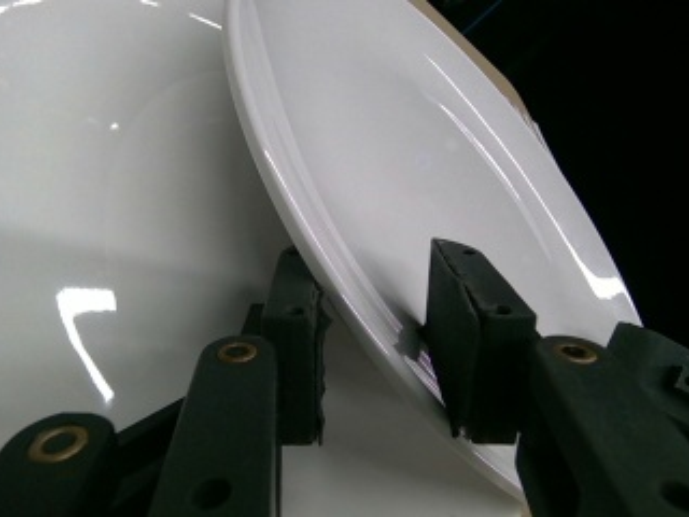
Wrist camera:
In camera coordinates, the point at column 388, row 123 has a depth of 0.182 m.
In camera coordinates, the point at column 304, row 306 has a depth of 0.077 m.
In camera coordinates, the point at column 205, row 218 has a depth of 0.122 m.
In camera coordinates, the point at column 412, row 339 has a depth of 0.102 m.
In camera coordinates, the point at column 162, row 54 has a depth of 0.137 m.
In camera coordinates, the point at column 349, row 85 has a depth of 0.176 m.
